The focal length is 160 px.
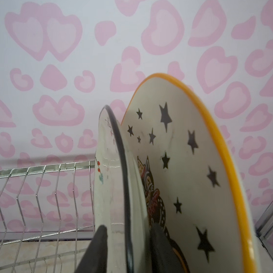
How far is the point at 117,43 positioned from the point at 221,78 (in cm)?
20.3

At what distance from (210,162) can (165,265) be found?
0.04 meters

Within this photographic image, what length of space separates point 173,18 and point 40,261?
0.61 m

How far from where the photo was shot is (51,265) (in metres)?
0.42

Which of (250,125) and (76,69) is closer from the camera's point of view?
(76,69)

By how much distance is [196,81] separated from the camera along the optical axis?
0.32 metres

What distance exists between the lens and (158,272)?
0.231 ft

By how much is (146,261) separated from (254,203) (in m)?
0.58

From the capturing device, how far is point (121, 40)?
28.2 centimetres

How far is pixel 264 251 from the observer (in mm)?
499

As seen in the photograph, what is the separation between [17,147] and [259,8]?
0.52 metres

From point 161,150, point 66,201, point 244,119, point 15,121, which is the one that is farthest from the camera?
point 66,201

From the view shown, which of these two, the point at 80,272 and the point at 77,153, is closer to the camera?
the point at 80,272

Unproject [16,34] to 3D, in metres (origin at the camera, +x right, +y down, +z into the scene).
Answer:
(-0.199, -0.158, 0.262)

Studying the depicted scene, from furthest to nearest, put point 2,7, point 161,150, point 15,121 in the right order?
1. point 15,121
2. point 2,7
3. point 161,150

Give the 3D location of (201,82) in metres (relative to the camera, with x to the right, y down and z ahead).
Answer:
(0.123, -0.097, 0.325)

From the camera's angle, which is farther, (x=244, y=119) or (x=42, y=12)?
(x=244, y=119)

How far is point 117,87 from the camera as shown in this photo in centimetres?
31.7

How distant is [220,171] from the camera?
0.231ft

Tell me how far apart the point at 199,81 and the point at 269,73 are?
13.1 centimetres

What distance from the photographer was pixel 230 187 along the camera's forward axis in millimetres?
66

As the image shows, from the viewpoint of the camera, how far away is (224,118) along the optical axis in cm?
36.5

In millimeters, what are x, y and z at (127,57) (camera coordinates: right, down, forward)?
(-18, -131, 295)
